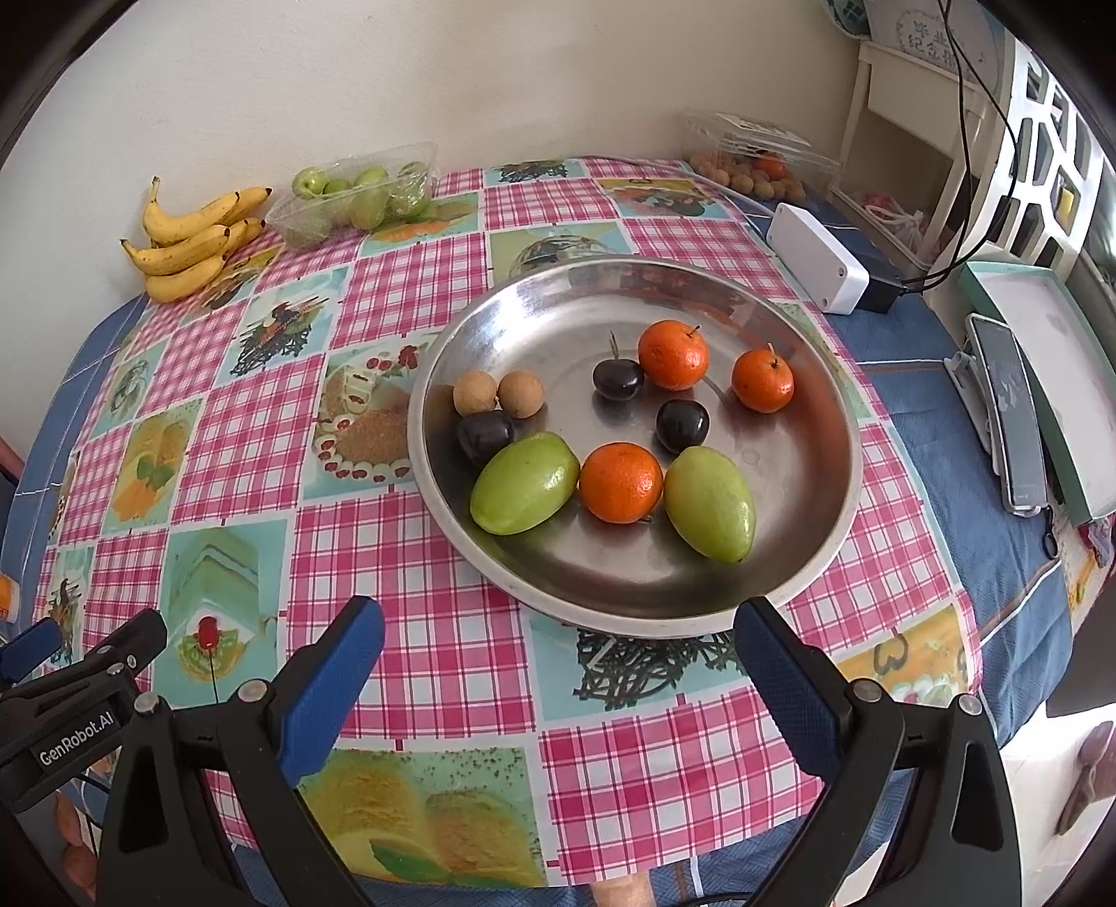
[request] If a gripper is opened to exactly fit the round metal plate at (x=626, y=580) and then used on the green mango-shaped fruit at (x=529, y=480), would the opening be too wide or too narrow?
(a) too narrow (b) too wide
[reply] (b)
[request] Could a hand that only just wraps around the green mango-shaped fruit at (x=529, y=480) manage to wrap around the round metal plate at (x=626, y=580)?
(a) no (b) yes
[reply] (a)
